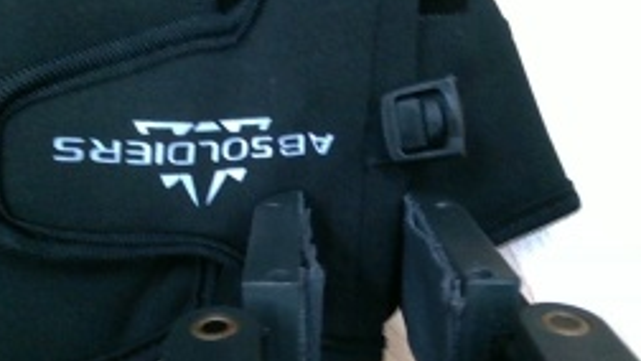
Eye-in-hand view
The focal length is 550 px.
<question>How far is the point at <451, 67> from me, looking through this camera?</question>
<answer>Approximately 0.099 meters.</answer>
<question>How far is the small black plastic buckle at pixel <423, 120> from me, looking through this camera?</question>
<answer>Approximately 0.089 meters.</answer>
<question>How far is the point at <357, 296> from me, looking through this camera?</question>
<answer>Approximately 0.095 meters.</answer>
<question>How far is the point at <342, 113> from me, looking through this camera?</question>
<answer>Approximately 0.092 meters.</answer>
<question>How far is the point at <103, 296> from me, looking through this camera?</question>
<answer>Approximately 0.092 meters.</answer>
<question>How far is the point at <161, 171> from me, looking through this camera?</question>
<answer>Approximately 0.091 meters.</answer>
